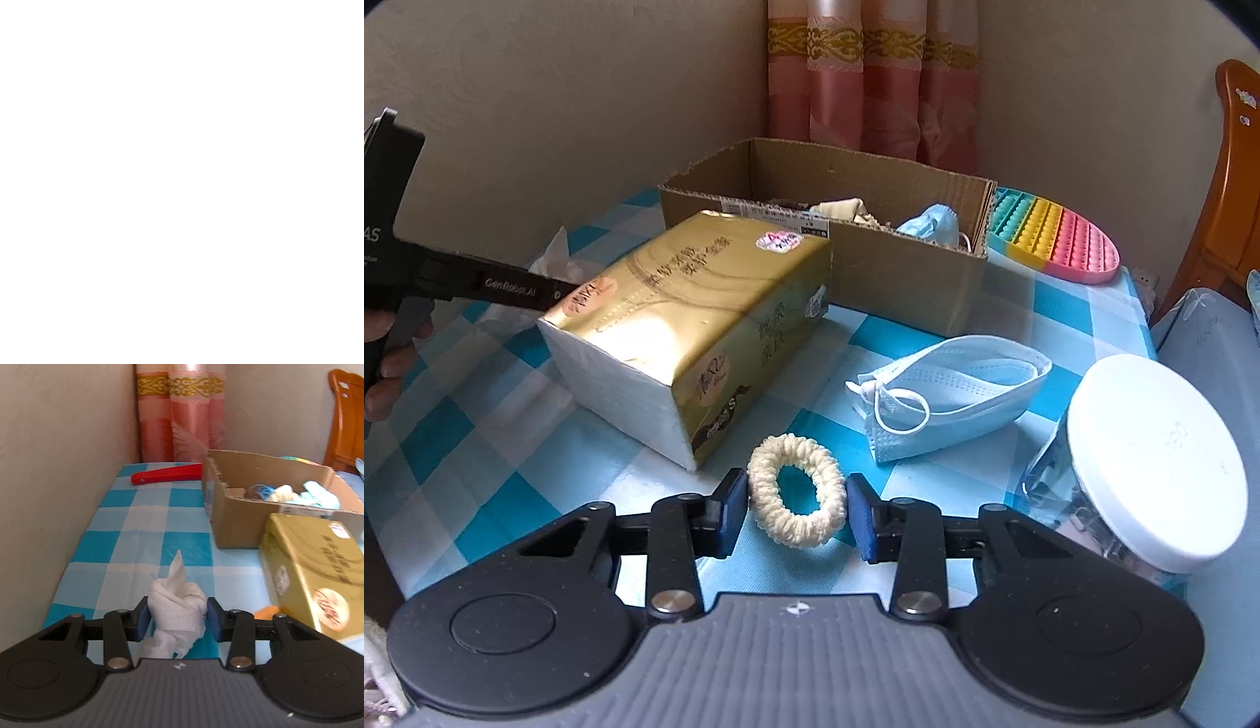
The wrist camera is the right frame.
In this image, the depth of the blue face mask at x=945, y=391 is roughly 170 mm.
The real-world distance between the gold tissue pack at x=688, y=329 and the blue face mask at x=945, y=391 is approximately 110 mm.
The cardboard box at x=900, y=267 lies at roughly 230 mm from the camera.
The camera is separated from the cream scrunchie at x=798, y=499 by 176 mm.
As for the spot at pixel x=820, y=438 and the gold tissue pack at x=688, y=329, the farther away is the spot at pixel x=820, y=438.
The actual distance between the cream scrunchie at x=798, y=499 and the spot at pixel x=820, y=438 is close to 36 mm.
